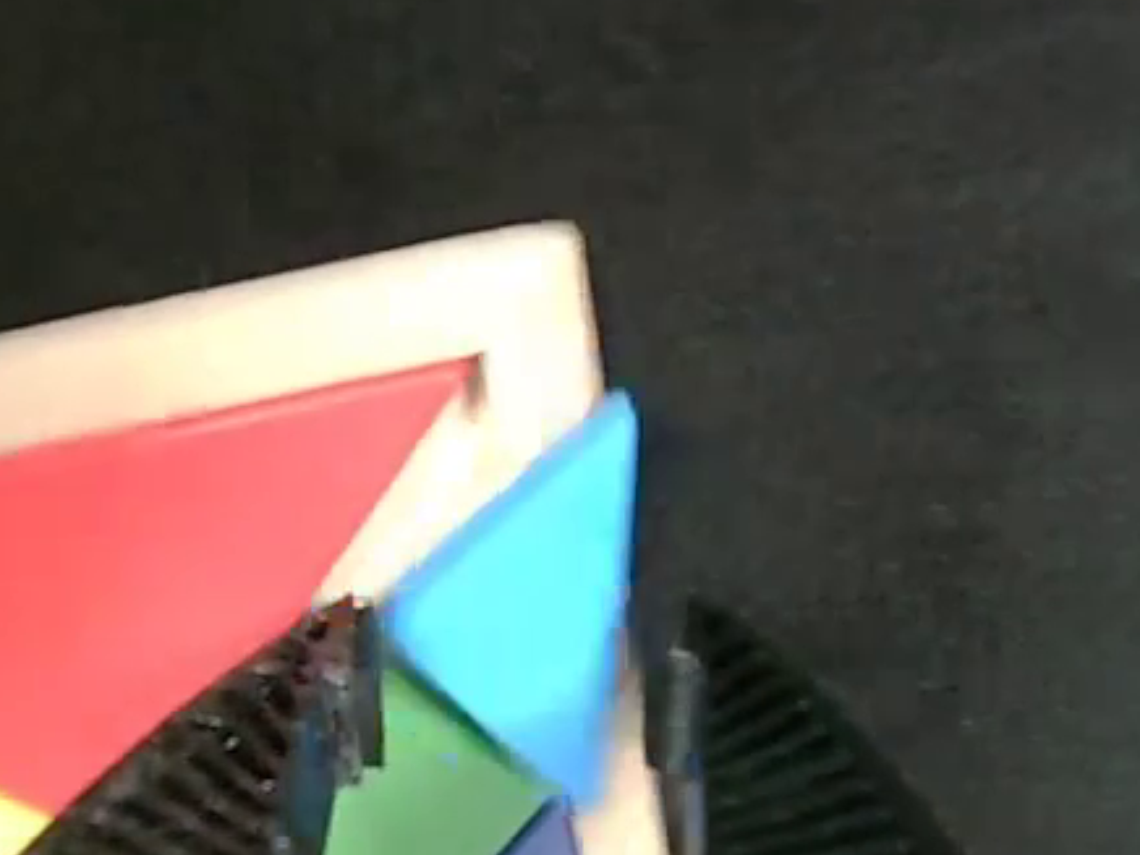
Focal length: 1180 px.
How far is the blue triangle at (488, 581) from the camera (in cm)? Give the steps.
Actual span ≈ 2.7 cm
Edges: (412, 569), (629, 603)
Span in the image = √((629 - 412)² + (603 - 569)²) = 220 px
Distance from the camera = focal length · actual span / span in the image = 1180 · 2.7 / 220 = 14.5 cm
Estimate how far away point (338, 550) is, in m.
0.14
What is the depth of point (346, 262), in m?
0.13
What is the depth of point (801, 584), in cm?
15.2
